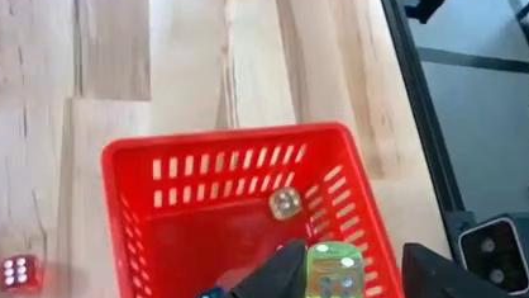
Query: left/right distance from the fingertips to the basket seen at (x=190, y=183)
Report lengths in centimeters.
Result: left by 7.3
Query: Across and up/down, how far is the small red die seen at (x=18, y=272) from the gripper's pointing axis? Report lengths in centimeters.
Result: left by 13.9; down by 3.5
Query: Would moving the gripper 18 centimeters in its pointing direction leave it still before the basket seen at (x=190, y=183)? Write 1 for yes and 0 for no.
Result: 0
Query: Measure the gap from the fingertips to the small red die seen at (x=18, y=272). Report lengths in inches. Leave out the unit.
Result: 6.0
